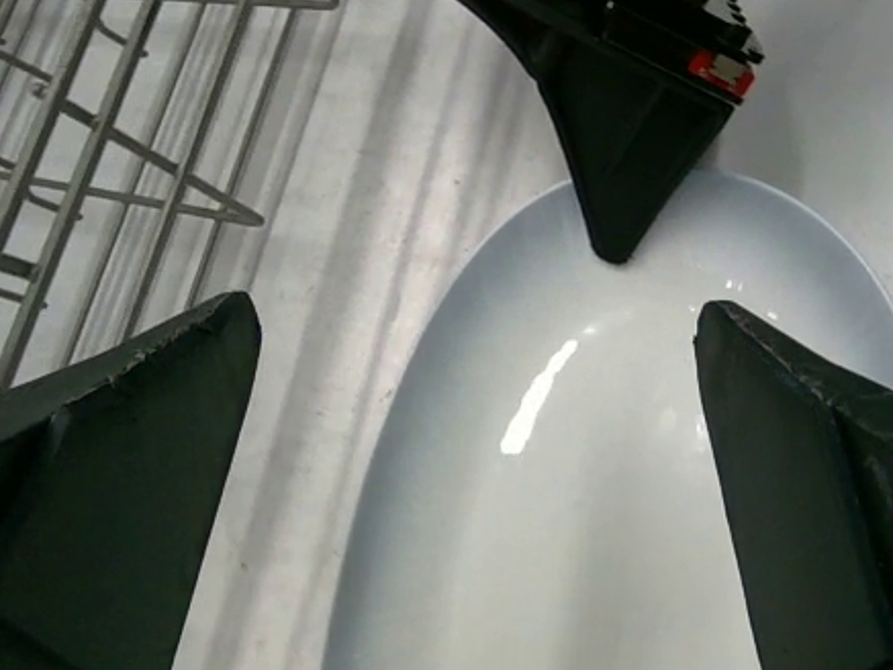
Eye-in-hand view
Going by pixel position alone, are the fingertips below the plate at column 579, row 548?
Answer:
No.
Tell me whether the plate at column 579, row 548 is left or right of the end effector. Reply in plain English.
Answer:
Relative to the gripper, the plate at column 579, row 548 is on the right.
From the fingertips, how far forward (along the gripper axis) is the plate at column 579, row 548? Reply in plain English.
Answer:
The gripper's remaining advance to be level with the plate at column 579, row 548 is 0.014 metres.
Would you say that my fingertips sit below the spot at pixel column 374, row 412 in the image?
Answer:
No.
